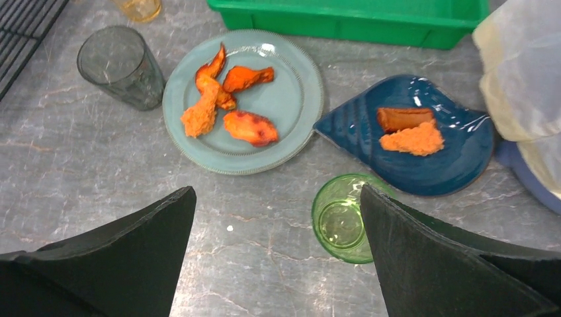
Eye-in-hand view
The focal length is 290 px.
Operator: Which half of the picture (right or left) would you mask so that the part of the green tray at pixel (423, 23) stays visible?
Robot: left
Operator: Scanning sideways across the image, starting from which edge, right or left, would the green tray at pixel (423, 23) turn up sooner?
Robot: right
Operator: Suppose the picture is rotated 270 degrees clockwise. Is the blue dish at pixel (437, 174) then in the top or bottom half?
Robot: top
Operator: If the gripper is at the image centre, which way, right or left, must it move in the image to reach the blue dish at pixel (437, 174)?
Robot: right
